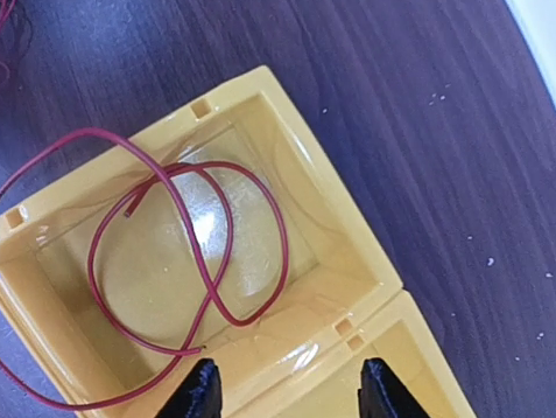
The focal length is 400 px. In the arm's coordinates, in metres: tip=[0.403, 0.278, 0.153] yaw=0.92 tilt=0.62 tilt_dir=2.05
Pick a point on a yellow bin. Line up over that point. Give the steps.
Yellow bin: at (290, 368)
Going straight down, the gripper lands at: (222, 294)
Gap right in the picture ≈ 0.019 m
Gap up in the picture ≈ -0.021 m
Picture right, in the arm's axes = (cos(yaw), sin(yaw)) = (cos(0.92), sin(0.92)) = (0.606, 0.796)
Picture up, in the arm's axes = (-sin(yaw), cos(yaw)) = (-0.796, 0.606)
Move = gap right × picture right + gap up × picture up = 0.019 × (0.606, 0.796) + (-0.021) × (-0.796, 0.606) = (0.028, 0.002) m
New position = tip + move = (0.403, 0.278) + (0.028, 0.002) = (0.431, 0.280) m
Length of the move = √(0.028² + 0.002²) = 0.028 m
Lined up before the move (within 0.02 m)? 0.028 ≥ 0.02, so no
